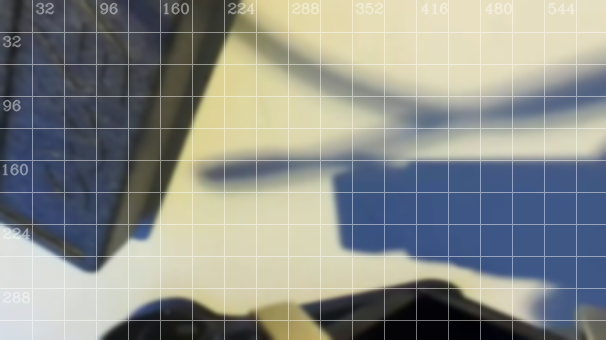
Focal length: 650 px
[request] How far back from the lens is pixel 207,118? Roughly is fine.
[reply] Relative to the camera, pixel 207,118 sits at a depth of 0.21 m.
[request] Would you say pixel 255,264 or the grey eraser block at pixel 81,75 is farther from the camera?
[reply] Of pixel 255,264 and the grey eraser block at pixel 81,75, the one farther from the camera is pixel 255,264.
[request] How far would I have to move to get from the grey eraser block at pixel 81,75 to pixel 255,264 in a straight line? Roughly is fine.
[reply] The real-world distance between the grey eraser block at pixel 81,75 and pixel 255,264 is approximately 0.09 m.
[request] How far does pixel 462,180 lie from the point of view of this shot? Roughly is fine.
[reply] The distance from the camera to pixel 462,180 is 0.19 m.
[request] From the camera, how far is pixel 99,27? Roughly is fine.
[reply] From the viewpoint of this photo, pixel 99,27 is 0.17 m away.
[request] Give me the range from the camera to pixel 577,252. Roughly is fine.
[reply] In camera coordinates, pixel 577,252 has a depth of 0.19 m.
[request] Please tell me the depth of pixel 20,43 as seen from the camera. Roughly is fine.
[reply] Looking through the camera, pixel 20,43 is about 0.18 m away.
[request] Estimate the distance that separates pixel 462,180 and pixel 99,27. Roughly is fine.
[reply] The straight-line distance between pixel 462,180 and pixel 99,27 is 0.11 m.
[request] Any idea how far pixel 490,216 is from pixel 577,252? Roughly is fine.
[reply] Pixel 490,216 and pixel 577,252 sit about 0.03 m from each other.
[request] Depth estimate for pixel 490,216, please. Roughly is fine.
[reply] The range from the camera to pixel 490,216 is 0.19 m.
